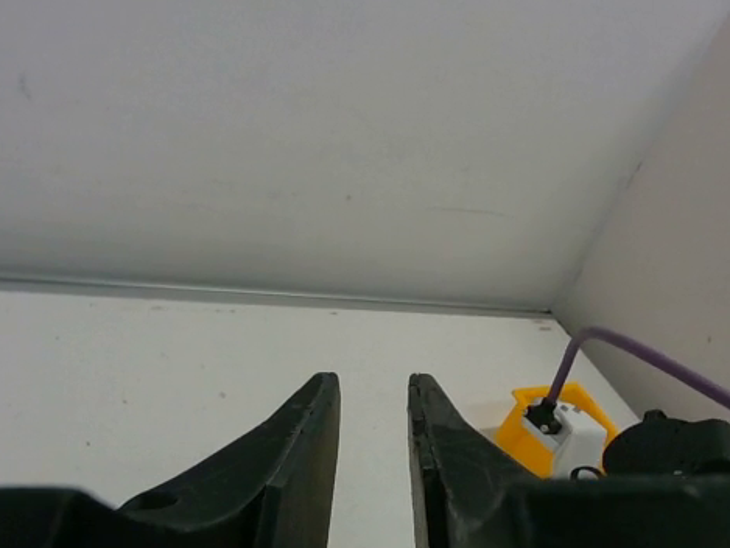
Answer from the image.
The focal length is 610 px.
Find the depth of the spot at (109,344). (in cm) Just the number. 64.4
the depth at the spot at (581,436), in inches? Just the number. 15.2
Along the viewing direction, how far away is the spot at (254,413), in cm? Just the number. 62.8
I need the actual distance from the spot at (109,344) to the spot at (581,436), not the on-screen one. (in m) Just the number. 0.485
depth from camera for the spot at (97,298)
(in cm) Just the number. 70.0
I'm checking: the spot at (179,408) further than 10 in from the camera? Yes
